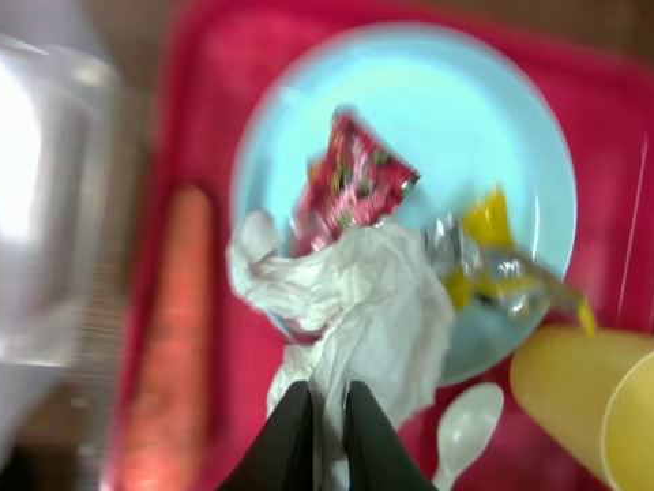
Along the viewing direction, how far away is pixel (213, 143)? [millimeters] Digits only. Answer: 229
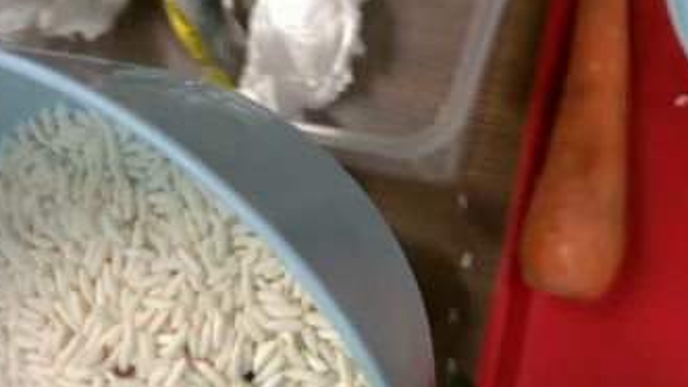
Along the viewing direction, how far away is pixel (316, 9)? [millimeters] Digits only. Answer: 285
